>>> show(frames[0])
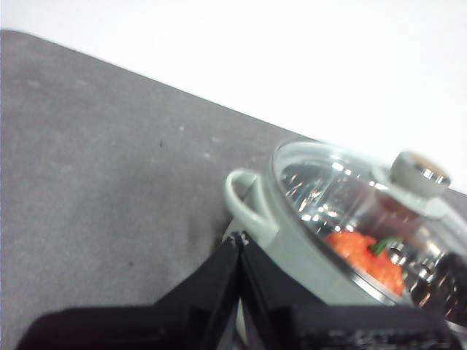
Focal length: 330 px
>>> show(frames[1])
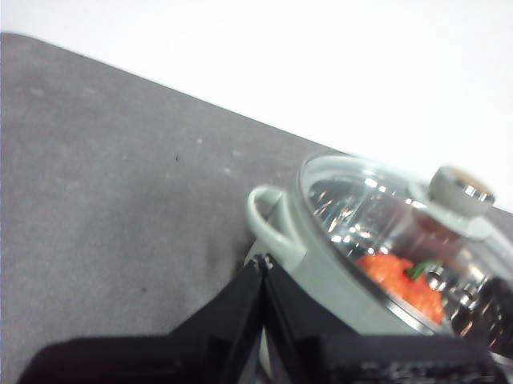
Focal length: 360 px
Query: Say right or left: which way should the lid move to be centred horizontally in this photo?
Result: Left.
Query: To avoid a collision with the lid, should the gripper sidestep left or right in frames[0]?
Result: Left.
